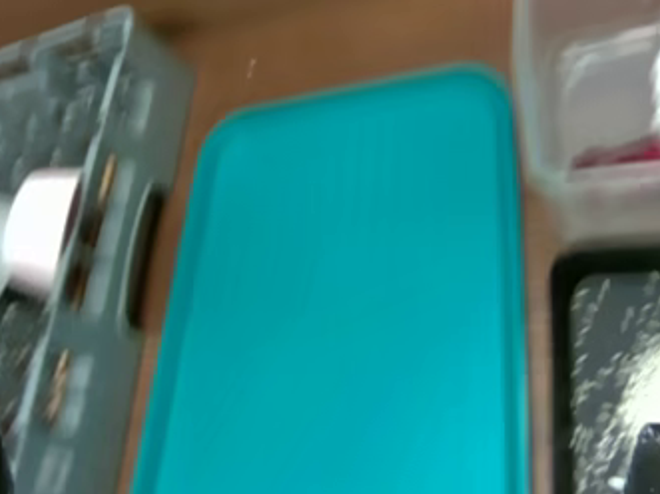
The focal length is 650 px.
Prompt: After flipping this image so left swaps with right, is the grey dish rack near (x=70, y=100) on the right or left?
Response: right

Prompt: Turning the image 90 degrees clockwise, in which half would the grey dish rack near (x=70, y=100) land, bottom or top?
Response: top

